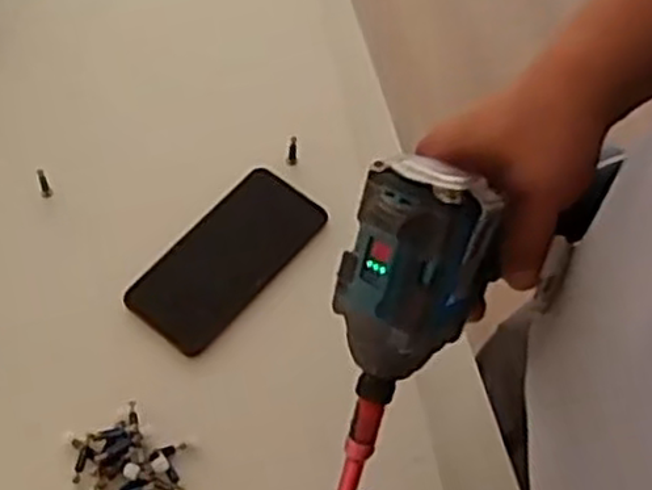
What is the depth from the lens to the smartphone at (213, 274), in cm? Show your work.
Edge pixels: (153, 330), (296, 188)
Real size across the line of sight ≈ 15.8 cm
Apparent size = √((296 − 153)² + (330 − 188)²) = 202 px
Focal length ≈ 870 px
Distance from the camera = focal length × real size / apparent size = 870 × 15.8 / 202 = 68.0 cm
